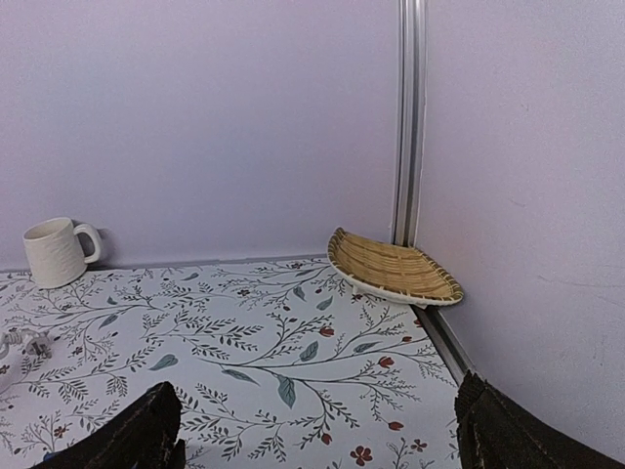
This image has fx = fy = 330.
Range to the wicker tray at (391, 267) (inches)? It's roughly 18.2 inches from the lens.
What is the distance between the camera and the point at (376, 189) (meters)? Around 0.510 meters.
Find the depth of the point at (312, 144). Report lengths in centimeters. It's 47.1 centimeters away.
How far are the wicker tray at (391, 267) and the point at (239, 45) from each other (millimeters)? Around 376 millimeters.
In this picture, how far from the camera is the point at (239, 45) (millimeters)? Roughly 401 millimeters from the viewpoint.
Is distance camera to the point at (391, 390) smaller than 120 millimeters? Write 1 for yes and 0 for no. 0
